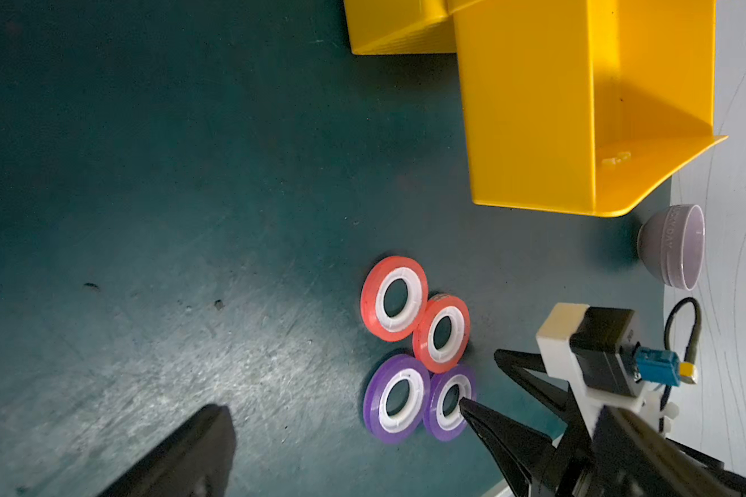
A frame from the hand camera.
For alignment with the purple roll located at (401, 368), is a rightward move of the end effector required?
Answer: no
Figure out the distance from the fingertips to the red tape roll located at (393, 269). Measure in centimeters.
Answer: 14.7 centimeters
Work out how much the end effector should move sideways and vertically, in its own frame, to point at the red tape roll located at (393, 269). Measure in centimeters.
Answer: left: 1.4 centimeters, down: 4.9 centimeters
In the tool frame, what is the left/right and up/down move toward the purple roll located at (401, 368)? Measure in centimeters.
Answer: left: 1.0 centimeters, down: 10.9 centimeters
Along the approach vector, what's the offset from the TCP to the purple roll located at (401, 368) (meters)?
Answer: 0.119 meters
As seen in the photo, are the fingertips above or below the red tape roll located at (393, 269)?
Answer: below
